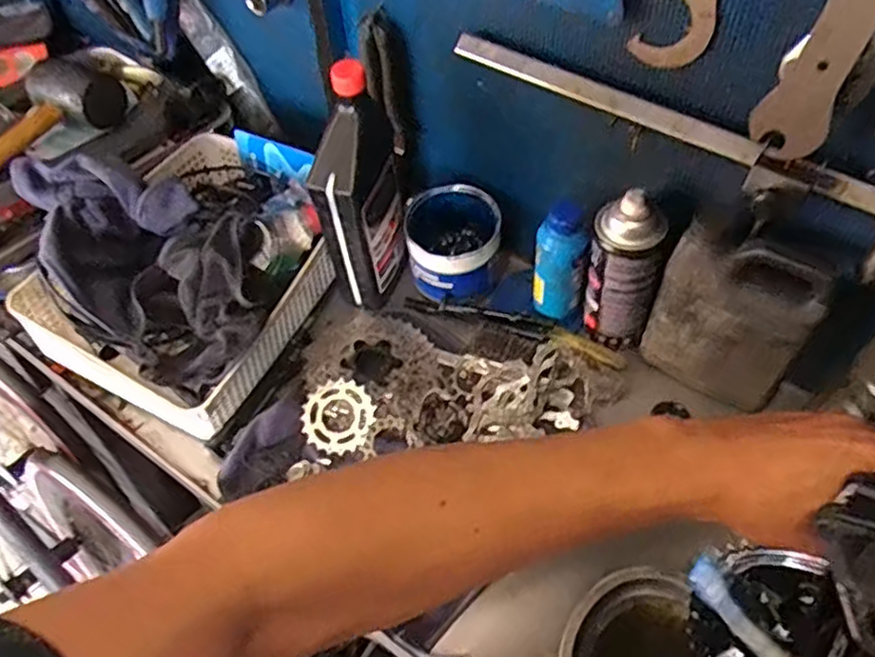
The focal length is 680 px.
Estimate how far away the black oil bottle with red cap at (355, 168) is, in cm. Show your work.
Endpoints: (335, 61), (376, 308)
Actual size ≈ 25.1 cm
Size in pixels = sqrt((376 - 335)^2 + (308 - 61)^2) = 250 px
Distance from the camera = focal length * actual size / size in pixels = 680 * 25.1 / 250 = 68.3 cm
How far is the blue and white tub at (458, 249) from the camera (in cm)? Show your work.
Endpoints: (454, 183), (454, 299)
Actual size ≈ 12.8 cm
Size in pixels = 299 - 183 = 116 px
Distance from the camera = focal length * actual size / size in pixels = 680 * 12.8 / 116 = 75.0 cm
